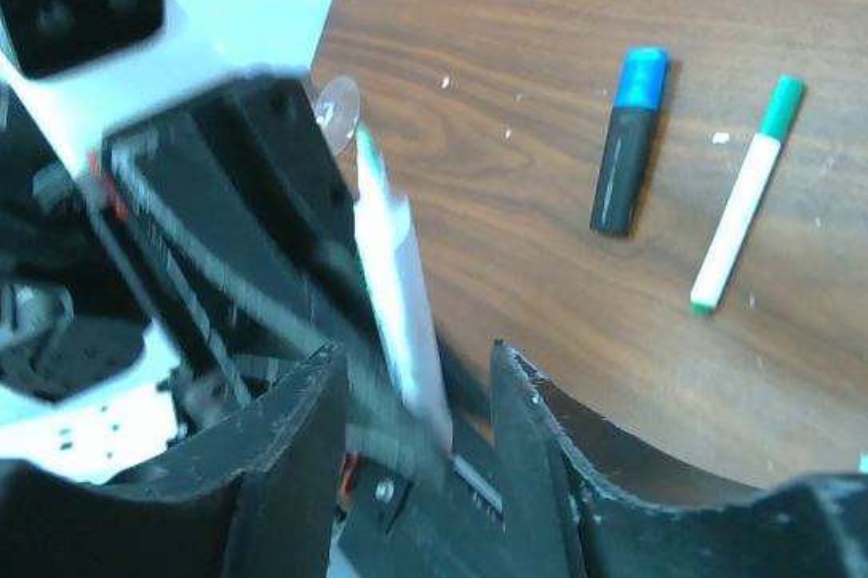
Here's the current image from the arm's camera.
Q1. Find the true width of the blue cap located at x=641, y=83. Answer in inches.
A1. 0.9 inches.

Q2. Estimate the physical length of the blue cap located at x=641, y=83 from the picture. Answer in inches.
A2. 1.3 inches.

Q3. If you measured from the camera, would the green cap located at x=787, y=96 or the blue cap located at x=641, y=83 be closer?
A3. The green cap.

